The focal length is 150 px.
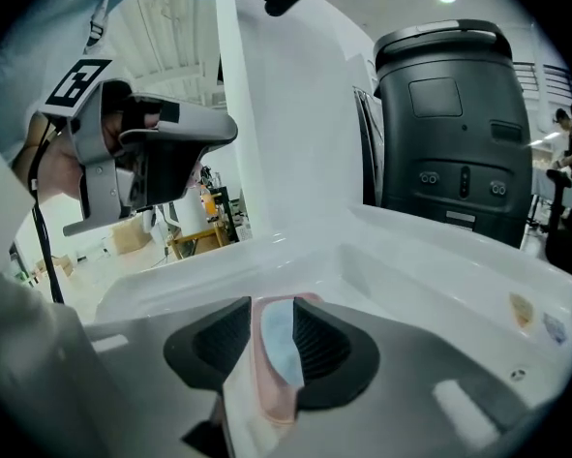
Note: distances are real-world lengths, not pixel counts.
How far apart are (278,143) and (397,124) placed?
46.9 cm

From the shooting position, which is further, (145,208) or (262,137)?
(262,137)

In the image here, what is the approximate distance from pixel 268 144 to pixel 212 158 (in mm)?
3721

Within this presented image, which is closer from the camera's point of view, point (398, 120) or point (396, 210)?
point (398, 120)

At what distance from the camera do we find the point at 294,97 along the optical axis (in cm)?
19.2

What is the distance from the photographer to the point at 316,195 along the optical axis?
10.58 inches

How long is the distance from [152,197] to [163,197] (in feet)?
0.04

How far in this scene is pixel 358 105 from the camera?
0.59m

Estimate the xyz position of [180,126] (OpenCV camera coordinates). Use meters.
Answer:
(-0.083, -0.082, 0.086)

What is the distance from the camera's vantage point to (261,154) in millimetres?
206

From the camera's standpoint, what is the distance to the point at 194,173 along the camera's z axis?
13.7 centimetres

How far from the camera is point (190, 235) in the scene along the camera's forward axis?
24.32 inches

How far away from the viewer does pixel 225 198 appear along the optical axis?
124.9 centimetres

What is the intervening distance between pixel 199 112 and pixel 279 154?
0.14 m

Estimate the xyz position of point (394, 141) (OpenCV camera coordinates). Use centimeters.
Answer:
(37.5, -29.6, 39.9)

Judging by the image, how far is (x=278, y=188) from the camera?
233 millimetres

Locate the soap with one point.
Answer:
(276, 345)
